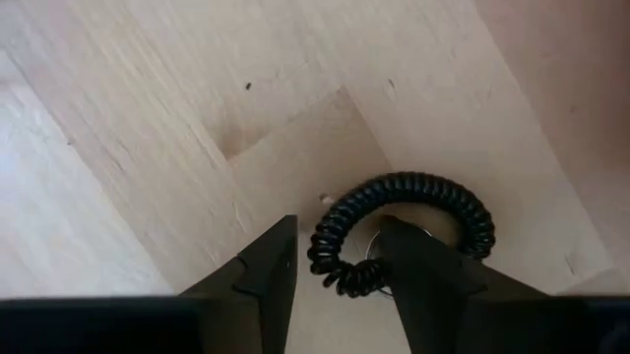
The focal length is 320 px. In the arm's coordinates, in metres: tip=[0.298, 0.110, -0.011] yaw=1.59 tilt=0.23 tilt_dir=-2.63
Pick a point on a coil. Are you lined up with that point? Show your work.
Coil: pixel (335, 258)
Spot straight below the gripper: (344, 230)
Error right in the picture ≈ -0.003 m
Error up in the picture ≈ -0.007 m
Picture right, in the arm's axes = (cos(yaw), sin(yaw)) = (cos(1.59), sin(1.59)) = (-0.019, 1.000)
Picture up, in the arm's axes = (-sin(yaw), cos(yaw)) = (-1.000, -0.019)
Move = error right × picture right + error up × picture up = -0.003 × (-0.019, 1.000) + (-0.007) × (-1.000, -0.019) = (0.007, -0.003) m
New position = tip + move = (0.298, 0.110) + (0.007, -0.003) = (0.305, 0.107) m
Length of the move = √(0.007² + (-0.003)²) = 0.008 m
Lined up (within 0.02 m)? 0.008 < 0.02, so yes
